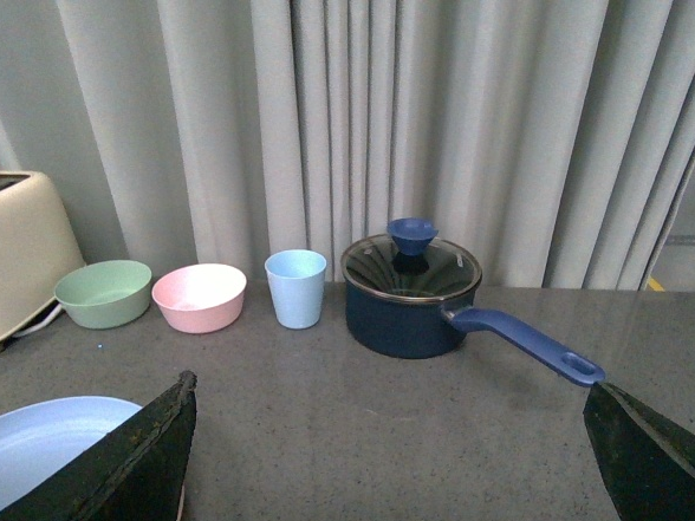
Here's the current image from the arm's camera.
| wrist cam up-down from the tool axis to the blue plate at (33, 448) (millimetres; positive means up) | -258 |
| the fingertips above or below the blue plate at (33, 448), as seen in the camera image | above |
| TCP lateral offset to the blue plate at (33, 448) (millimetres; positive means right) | -286 |
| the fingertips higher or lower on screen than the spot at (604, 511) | higher |
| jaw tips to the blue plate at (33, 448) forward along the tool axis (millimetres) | 209 |
